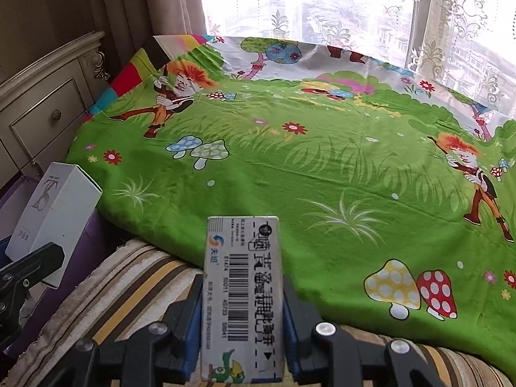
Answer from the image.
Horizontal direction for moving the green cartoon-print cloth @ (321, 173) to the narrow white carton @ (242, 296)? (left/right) Left.
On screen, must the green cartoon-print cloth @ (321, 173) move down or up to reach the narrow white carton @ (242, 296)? Down.
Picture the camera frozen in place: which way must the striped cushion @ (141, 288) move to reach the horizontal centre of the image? Right.
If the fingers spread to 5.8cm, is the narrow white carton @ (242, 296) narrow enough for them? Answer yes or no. Yes.
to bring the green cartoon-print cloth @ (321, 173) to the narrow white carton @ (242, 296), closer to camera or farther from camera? Closer.
